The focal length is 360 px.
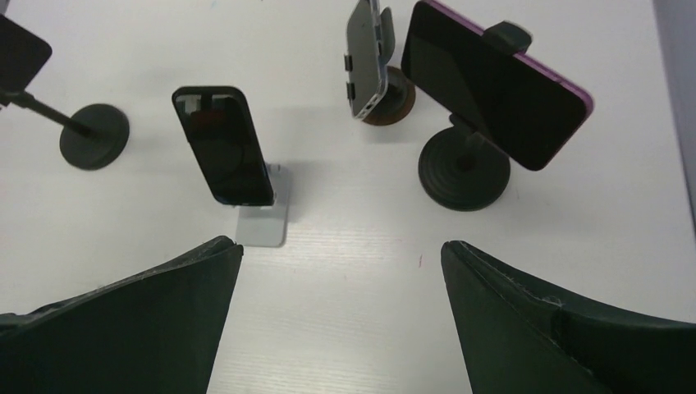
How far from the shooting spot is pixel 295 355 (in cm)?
43.0

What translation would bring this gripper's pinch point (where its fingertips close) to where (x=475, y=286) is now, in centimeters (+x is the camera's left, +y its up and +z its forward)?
(-4.3, -1.0, -4.0)

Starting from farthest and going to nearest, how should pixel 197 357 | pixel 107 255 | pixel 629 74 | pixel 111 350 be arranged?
pixel 107 255 > pixel 629 74 > pixel 197 357 > pixel 111 350

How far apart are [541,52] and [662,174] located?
0.214 m

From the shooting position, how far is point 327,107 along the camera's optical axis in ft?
1.681

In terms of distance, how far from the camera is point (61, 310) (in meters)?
0.061

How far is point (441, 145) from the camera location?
1.500 feet

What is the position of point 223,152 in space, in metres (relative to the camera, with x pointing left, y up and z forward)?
(0.130, 0.046, 0.377)

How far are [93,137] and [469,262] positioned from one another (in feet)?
2.027

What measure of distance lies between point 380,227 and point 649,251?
0.308 metres

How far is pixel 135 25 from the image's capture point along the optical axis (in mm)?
615

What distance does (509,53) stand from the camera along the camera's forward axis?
8.89 inches

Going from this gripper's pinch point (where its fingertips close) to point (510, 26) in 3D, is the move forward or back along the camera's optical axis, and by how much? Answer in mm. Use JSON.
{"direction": "forward", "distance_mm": 80}

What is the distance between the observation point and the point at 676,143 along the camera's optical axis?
0.425 m

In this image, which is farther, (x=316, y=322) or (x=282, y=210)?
(x=282, y=210)

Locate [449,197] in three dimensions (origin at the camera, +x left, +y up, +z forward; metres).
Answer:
(-0.129, -0.002, 0.438)

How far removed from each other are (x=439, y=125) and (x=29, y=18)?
78.5 cm

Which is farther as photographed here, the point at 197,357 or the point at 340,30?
the point at 340,30

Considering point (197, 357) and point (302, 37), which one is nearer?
point (197, 357)

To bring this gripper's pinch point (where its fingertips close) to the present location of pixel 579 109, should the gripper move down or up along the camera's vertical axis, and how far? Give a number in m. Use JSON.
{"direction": "up", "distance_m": 0.070}

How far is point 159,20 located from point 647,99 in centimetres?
74.8

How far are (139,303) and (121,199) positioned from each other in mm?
537

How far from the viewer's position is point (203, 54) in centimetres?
57.5

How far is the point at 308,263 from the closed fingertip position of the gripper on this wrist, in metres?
0.319

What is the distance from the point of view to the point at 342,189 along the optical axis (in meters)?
0.476

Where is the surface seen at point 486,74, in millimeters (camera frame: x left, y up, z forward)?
(-99, 85, 247)

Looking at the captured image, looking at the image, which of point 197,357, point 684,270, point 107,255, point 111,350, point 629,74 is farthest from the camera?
point 107,255
